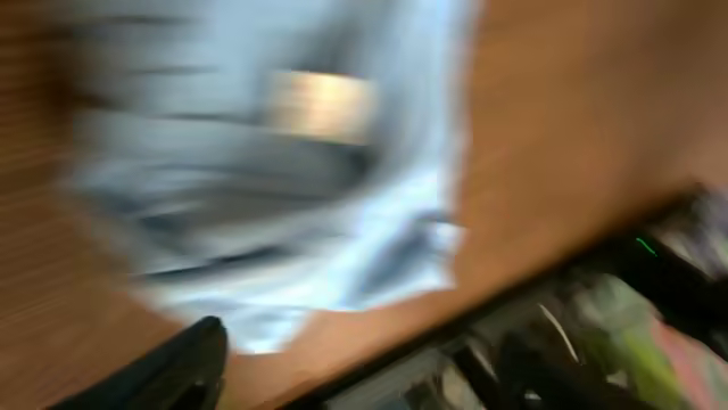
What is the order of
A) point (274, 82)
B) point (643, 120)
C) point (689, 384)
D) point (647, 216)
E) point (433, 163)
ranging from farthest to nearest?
point (689, 384) → point (647, 216) → point (643, 120) → point (433, 163) → point (274, 82)

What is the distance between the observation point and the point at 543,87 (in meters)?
0.259

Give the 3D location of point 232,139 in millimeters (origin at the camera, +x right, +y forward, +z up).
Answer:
(-65, 181, 33)

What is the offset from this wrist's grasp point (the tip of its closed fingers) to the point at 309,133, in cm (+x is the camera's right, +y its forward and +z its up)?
(-2.8, 9.8, 7.1)

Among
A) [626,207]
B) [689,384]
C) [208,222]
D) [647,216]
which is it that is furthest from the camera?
[689,384]

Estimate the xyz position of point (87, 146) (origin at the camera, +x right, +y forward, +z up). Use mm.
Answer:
(-123, 161, 26)

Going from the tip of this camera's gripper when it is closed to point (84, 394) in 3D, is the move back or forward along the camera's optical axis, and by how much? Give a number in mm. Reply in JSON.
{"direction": "back", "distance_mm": 38}

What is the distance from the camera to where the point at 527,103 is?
26.1cm

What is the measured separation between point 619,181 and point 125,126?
0.435 metres

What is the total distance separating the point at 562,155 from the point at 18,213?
14.23 inches

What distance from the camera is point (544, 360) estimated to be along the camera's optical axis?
0.073 meters

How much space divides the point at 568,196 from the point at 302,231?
0.904 feet

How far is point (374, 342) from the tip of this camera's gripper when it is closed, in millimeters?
284

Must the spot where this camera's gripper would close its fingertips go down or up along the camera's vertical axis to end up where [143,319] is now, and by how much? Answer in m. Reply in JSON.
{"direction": "down", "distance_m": 0.037}

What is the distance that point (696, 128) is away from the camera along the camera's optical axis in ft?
1.275

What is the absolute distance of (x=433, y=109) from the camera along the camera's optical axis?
0.703 ft

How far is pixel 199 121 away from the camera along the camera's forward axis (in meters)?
0.171

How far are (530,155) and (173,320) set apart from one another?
28.8 centimetres

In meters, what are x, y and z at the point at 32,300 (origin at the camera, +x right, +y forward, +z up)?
(-0.174, 0.191, -0.049)

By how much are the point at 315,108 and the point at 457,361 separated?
1.059ft

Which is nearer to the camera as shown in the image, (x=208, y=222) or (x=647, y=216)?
(x=208, y=222)

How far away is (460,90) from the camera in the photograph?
0.753 ft

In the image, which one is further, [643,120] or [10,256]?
[643,120]

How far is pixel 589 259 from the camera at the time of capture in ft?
1.434

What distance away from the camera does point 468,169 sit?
0.900ft

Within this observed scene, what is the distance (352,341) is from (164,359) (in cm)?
29.1
